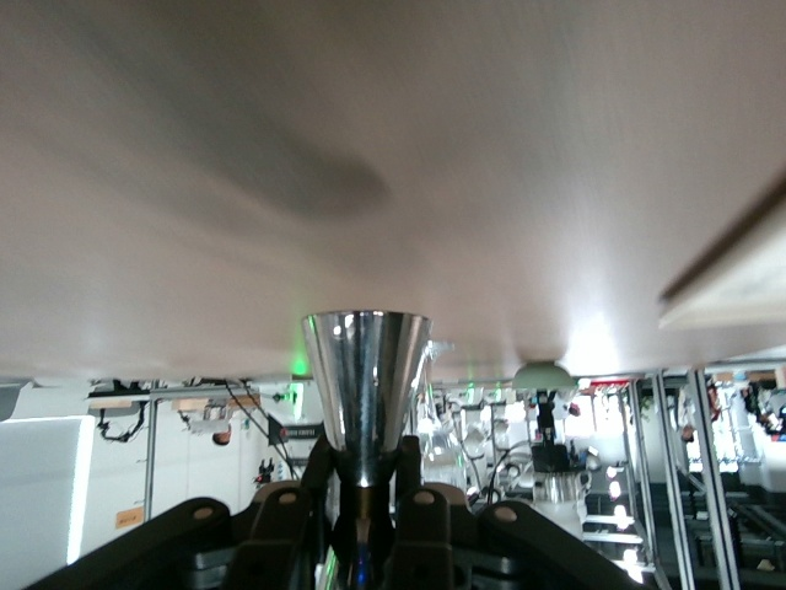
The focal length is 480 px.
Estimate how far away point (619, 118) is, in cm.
10.7
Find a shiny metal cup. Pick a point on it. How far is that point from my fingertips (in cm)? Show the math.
Where the fingertips would meet: pixel (367, 480), depth: about 16.4 cm
Shiny metal cup: pixel (366, 355), depth: about 12.9 cm
Forward = object depth - fingertip depth = 12.9 - 16.4 = -3.5 cm
Right of the fingertips: about 0.2 cm
Down from the fingertips: about -4.7 cm
Total distance = sqrt(forward^2 + right^2 + down^2) = sqrt((-3.5)^2 + 0.2^2 + (-4.7)^2) = 5.9 cm
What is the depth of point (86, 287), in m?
0.23
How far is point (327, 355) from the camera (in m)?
0.13
